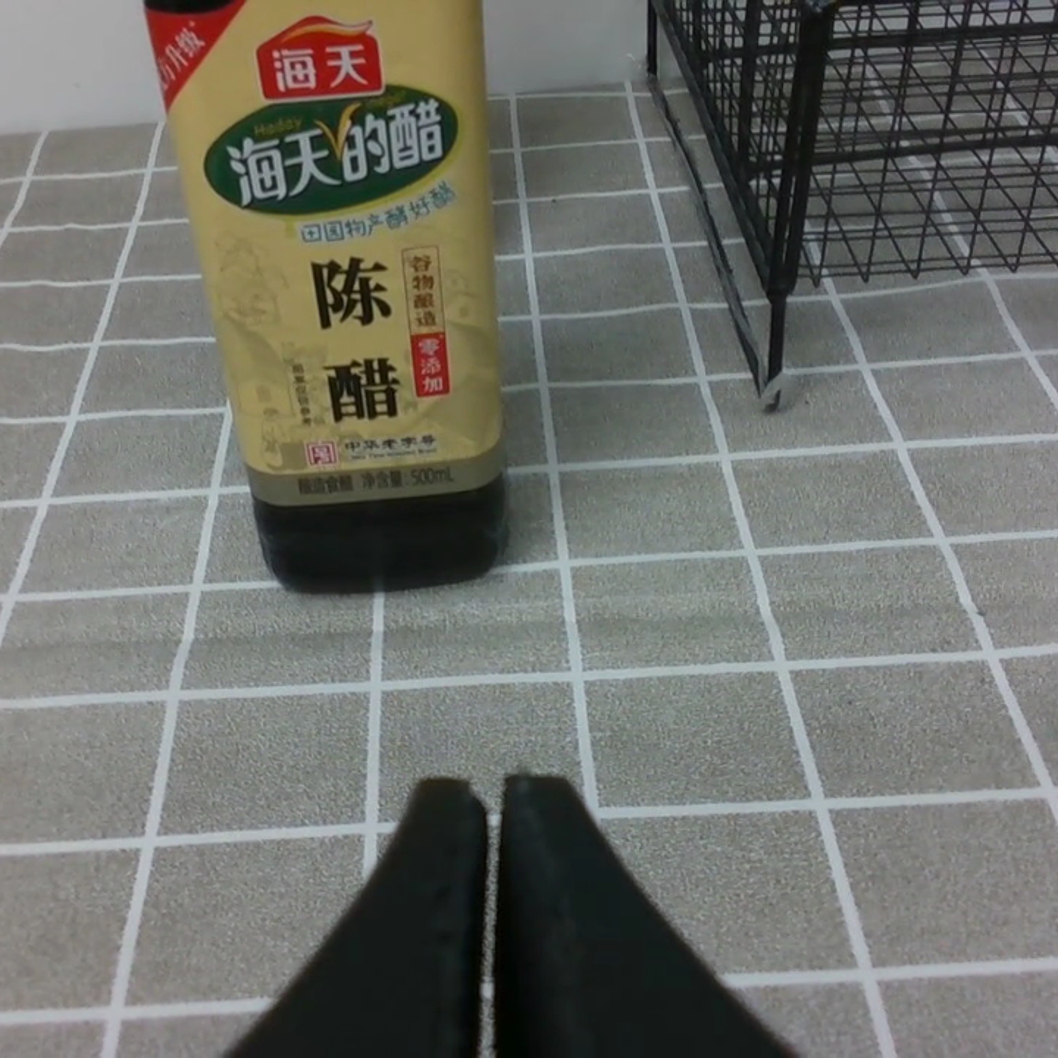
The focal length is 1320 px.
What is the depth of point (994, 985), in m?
0.248
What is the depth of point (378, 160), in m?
0.260
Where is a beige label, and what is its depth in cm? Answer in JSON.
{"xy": [328, 112], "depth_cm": 25.3}
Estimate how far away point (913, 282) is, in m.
0.429
